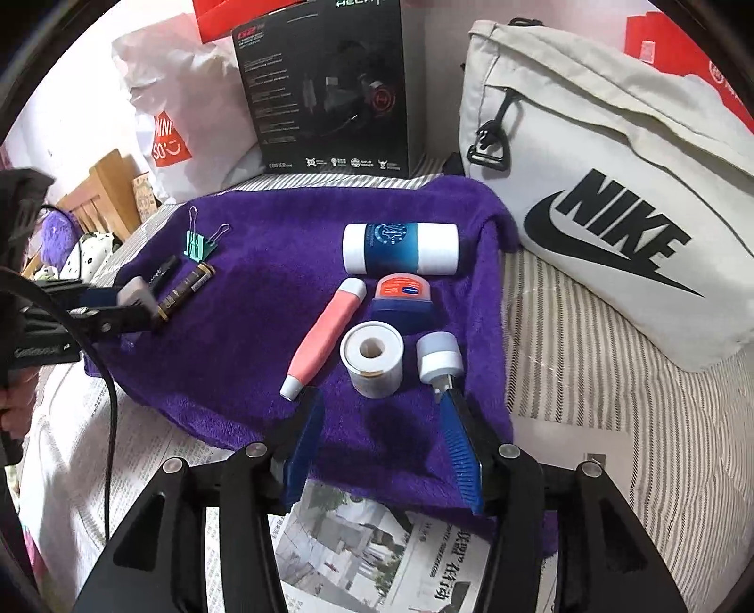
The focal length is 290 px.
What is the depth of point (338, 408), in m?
0.15
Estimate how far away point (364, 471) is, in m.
0.10
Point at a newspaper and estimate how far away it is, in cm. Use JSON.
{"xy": [347, 552], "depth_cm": 10.7}
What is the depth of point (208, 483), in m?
0.06
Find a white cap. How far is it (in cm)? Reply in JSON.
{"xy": [354, 262], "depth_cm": 18.8}
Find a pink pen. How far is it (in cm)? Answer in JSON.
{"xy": [320, 339], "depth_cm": 16.3}
